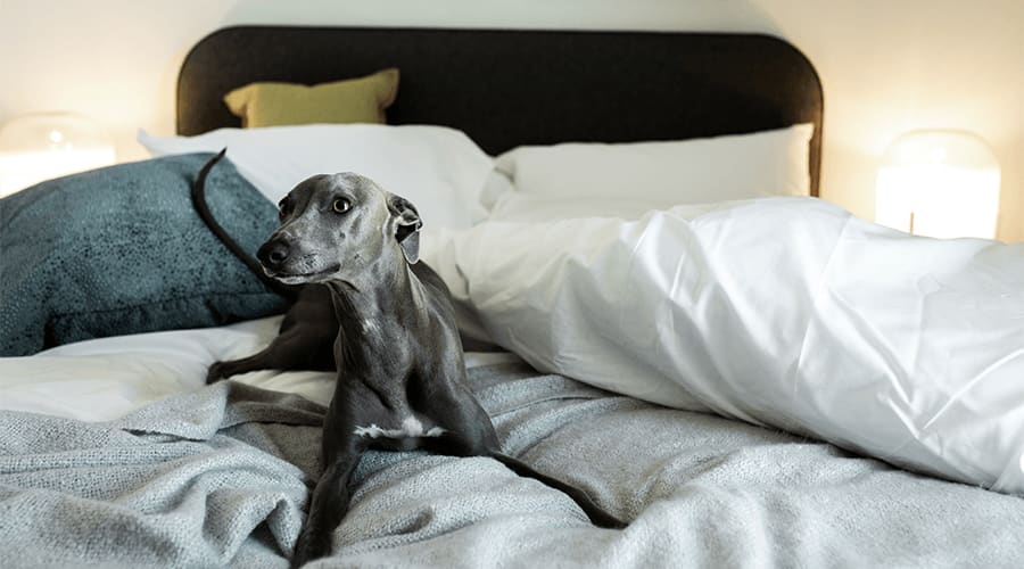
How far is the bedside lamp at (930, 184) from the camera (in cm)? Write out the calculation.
Edges: (875, 184), (1001, 184)
Physical size ≈ 33.9 cm
Size in pixels = 1001 - 875 = 126 px
Focal length ≈ 1030 px
Distance from the camera = focal length · physical size / size in pixels = 1030 · 33.9 / 126 = 277.1 cm
